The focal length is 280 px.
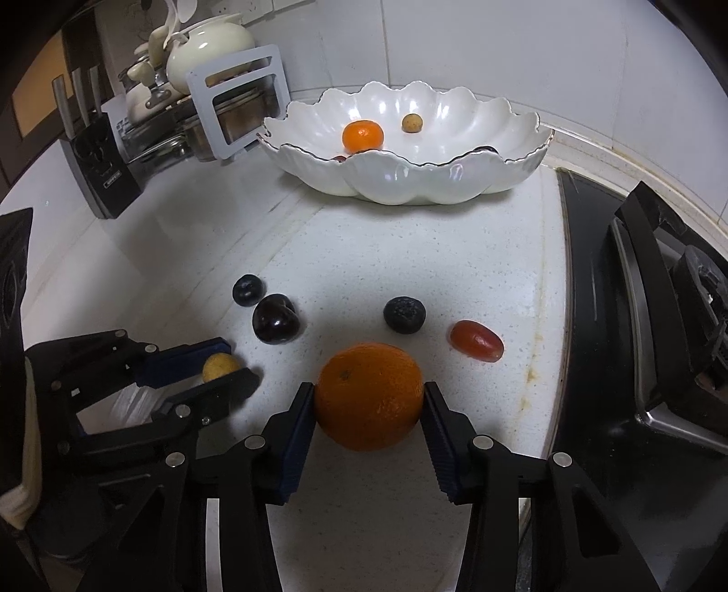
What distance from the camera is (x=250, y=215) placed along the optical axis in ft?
0.797

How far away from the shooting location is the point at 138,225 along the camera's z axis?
0.956 ft

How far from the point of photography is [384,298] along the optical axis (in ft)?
0.552

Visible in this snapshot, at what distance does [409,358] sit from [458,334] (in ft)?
0.136

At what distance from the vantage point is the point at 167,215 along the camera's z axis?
285 mm

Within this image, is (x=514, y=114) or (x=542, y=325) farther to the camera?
(x=514, y=114)

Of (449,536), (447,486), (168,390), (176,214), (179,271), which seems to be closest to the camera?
(447,486)

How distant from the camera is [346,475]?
0.370 ft

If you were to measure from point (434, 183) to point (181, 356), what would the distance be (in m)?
0.179

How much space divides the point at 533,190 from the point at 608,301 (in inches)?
5.71

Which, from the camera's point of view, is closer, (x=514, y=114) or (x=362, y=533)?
(x=362, y=533)

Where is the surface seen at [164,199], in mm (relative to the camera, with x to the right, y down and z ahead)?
(-316, -173, 323)

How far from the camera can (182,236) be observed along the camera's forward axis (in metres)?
0.244

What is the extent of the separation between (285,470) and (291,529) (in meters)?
0.061

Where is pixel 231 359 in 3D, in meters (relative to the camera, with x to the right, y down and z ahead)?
(-0.073, 0.025, 0.136)

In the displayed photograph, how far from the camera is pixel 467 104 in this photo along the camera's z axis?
27.3 centimetres

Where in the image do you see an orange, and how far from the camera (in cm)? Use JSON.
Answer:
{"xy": [369, 395], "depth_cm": 9.7}

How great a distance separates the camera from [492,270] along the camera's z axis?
0.570 feet
